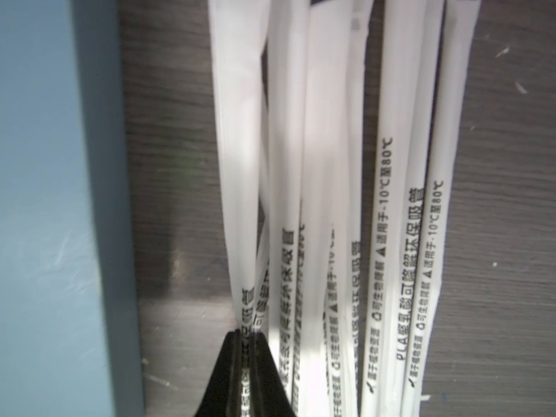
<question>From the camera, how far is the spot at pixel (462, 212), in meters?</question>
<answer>0.12 m</answer>
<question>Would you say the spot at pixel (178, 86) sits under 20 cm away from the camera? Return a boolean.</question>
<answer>True</answer>
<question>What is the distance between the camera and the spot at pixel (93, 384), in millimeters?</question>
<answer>103 mm</answer>
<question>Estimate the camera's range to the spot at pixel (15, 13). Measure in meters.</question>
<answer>0.06 m</answer>
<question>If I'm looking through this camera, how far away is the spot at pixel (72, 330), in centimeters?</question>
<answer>9 cm</answer>
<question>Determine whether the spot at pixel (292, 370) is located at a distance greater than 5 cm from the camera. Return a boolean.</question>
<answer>True</answer>
